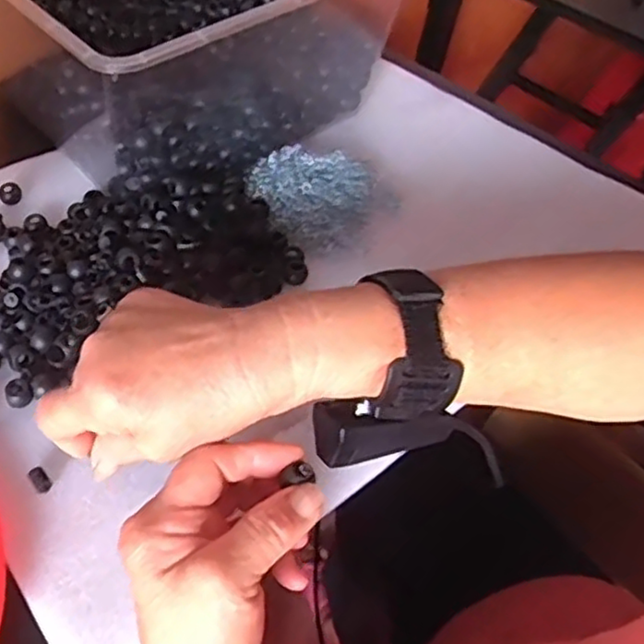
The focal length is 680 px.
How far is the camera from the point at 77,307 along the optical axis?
0.41 meters

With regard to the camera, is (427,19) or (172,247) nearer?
(172,247)

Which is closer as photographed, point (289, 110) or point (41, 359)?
point (41, 359)

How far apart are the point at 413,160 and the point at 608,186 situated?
159mm

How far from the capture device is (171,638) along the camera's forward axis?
26.8 cm

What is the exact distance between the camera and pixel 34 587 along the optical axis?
326 millimetres

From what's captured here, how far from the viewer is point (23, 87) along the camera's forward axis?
52.3 centimetres

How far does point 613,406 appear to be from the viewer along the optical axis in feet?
1.19

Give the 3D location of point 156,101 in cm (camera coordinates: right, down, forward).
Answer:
(-11.9, -15.6, 47.2)

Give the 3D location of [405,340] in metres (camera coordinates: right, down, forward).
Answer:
(0.035, 0.009, 0.322)

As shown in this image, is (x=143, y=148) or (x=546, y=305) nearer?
(x=546, y=305)

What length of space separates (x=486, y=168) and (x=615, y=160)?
3.264ft

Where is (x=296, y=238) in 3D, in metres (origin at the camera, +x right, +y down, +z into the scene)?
(-0.022, -0.061, 0.506)

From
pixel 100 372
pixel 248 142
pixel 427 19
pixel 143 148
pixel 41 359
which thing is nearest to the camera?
pixel 100 372

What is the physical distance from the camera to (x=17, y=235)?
46.4cm

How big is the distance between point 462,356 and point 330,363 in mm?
65

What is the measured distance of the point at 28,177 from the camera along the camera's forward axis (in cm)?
51.1

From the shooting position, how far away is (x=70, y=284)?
0.43 m

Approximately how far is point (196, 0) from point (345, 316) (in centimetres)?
43.9

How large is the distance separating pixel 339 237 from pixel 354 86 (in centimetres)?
16.8

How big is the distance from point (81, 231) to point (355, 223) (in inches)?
8.02

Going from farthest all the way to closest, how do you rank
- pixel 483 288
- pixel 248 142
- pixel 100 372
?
pixel 248 142, pixel 483 288, pixel 100 372

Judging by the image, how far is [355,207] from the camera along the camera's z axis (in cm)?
53.1
